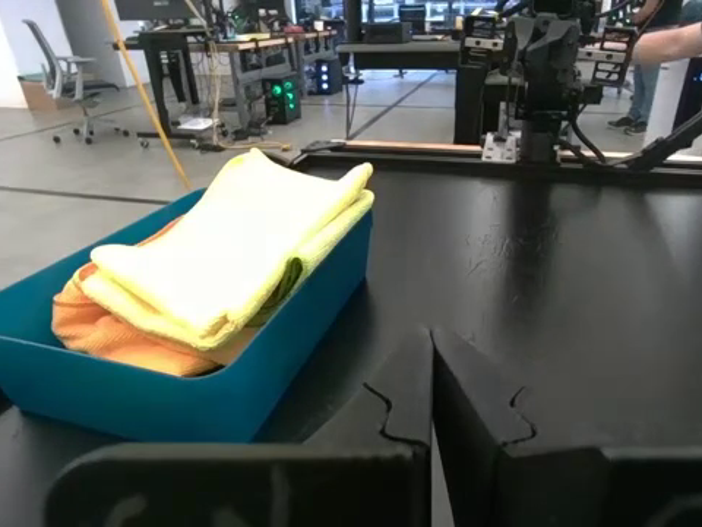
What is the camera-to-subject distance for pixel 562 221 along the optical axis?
0.530 m

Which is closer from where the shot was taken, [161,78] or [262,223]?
[262,223]

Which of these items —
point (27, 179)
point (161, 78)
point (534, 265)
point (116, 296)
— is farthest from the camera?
point (161, 78)

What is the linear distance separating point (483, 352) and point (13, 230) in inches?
131.46

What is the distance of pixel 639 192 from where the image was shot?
1.986ft

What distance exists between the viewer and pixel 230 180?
1.349 ft

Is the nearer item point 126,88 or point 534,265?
point 534,265

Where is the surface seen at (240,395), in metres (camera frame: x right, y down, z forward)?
(-0.058, 0.070, 0.253)

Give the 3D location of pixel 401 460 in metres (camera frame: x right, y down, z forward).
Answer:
(0.004, 0.015, 0.035)

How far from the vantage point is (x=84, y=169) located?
4.020 metres

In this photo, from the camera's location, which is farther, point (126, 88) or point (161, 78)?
point (126, 88)

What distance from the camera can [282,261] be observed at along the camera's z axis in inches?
11.99

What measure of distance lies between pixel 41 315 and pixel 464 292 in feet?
1.043

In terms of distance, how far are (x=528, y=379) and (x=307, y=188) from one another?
0.224 metres

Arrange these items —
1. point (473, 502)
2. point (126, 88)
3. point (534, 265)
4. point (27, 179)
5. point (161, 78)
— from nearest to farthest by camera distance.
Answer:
point (473, 502), point (534, 265), point (27, 179), point (161, 78), point (126, 88)

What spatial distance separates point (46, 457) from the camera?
0.278 meters

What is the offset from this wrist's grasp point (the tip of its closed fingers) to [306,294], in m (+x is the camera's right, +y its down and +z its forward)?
(-0.047, 0.000, 0.202)

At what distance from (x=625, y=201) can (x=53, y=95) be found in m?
5.947

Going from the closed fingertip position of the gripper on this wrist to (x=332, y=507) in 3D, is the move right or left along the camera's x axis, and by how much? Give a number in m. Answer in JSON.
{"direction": "left", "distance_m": 0.020}

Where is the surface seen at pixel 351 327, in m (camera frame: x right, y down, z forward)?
(0.001, 0.050, 0.371)

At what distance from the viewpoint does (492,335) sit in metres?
0.349

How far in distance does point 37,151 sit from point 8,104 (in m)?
1.374

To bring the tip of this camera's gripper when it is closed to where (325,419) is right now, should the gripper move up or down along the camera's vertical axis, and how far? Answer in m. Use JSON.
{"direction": "down", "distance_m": 0.074}

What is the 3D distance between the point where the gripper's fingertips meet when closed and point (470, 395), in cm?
3.7

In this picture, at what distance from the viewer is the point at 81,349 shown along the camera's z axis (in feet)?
1.067

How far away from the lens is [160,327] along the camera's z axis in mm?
296

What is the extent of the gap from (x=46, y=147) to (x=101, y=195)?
1.842m
